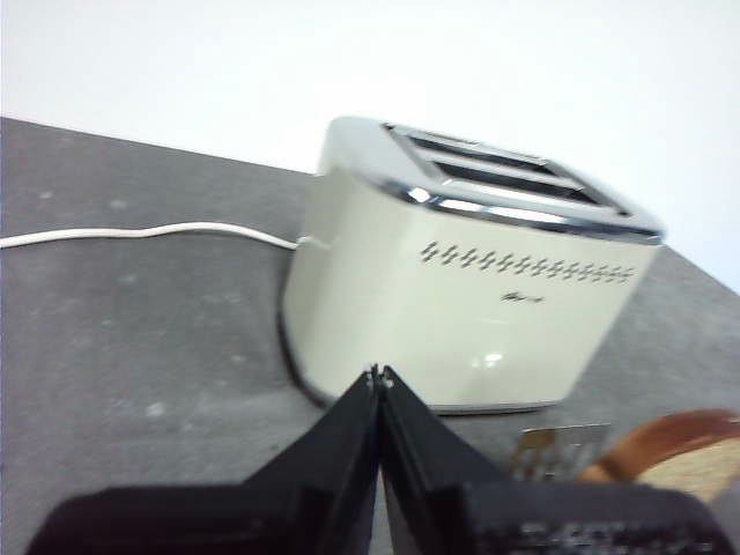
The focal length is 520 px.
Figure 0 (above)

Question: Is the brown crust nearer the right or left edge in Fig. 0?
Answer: right

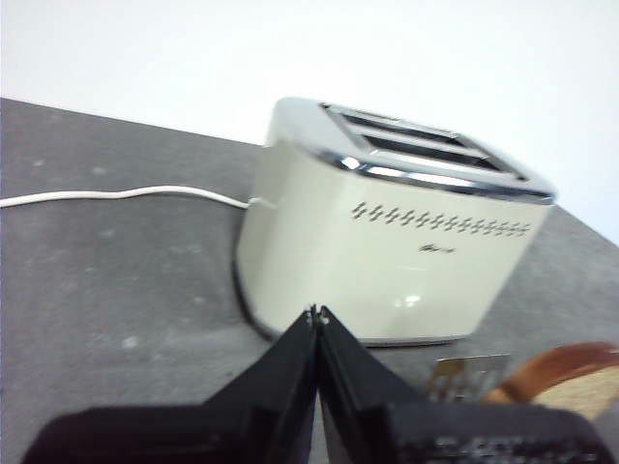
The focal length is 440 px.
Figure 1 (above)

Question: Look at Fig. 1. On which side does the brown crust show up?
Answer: right

